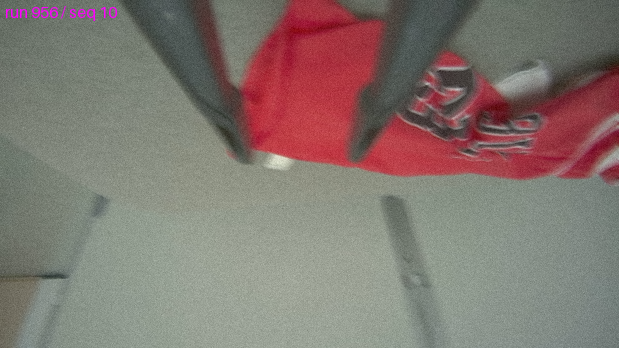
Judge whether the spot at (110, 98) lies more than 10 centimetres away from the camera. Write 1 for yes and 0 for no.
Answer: 1
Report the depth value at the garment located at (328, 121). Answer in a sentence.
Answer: The camera is 22.4 centimetres from the garment located at (328, 121).
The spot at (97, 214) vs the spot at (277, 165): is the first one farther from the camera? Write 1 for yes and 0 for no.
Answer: 1
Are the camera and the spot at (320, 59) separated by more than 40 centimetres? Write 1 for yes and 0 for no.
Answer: 0
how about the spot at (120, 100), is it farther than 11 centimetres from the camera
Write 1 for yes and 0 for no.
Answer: 1
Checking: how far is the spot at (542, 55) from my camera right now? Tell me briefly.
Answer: About 20.3 centimetres.
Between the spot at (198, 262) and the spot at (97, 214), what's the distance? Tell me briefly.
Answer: Straight line: 40.6 centimetres.
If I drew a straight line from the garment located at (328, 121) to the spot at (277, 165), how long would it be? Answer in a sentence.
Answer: It comes to 10.9 centimetres.
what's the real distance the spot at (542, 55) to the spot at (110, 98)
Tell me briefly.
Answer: Roughly 39.6 centimetres in a straight line.
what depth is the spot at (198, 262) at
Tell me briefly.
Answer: Looks like 67.6 centimetres.
